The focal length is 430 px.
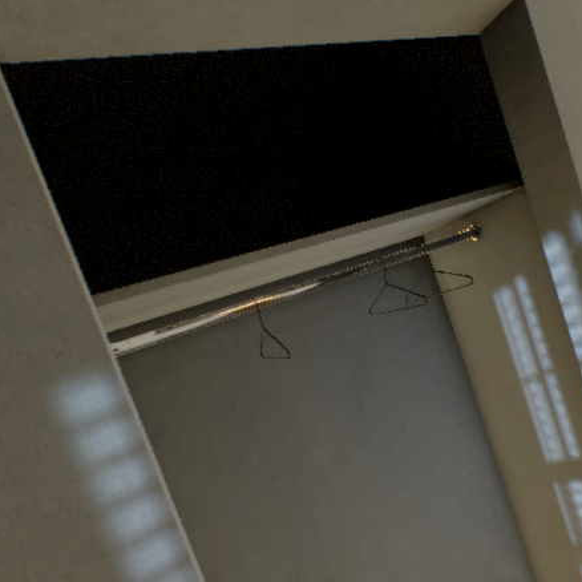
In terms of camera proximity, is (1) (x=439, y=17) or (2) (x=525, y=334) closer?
(1) (x=439, y=17)

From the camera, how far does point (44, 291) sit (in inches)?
19.9

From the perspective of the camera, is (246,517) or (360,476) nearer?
(246,517)

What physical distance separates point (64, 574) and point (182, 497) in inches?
29.0

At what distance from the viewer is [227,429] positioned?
121 cm

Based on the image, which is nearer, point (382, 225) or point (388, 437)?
point (382, 225)

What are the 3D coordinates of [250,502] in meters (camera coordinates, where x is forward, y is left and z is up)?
(1.19, 0.12, -0.62)

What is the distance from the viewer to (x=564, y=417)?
3.84 ft

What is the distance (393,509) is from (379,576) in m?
0.21

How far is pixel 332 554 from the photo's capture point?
1.24 metres

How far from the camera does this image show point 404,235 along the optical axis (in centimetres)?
134

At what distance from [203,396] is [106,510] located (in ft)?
2.40

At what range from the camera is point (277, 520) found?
121 centimetres

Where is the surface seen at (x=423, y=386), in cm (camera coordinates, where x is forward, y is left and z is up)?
(144, -47, -34)

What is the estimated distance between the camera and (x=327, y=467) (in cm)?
128

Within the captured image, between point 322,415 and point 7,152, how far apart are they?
104cm

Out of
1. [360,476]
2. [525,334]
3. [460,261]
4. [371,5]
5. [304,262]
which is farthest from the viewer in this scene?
[460,261]

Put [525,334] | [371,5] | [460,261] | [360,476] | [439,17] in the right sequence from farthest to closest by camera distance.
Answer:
[460,261] → [360,476] → [525,334] → [439,17] → [371,5]

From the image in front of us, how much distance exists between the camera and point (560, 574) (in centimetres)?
134

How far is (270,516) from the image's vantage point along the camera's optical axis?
1202mm

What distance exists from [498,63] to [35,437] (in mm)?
1078

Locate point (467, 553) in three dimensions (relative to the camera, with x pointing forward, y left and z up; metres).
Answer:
(1.38, -0.64, -0.95)

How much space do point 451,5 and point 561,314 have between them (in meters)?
0.79
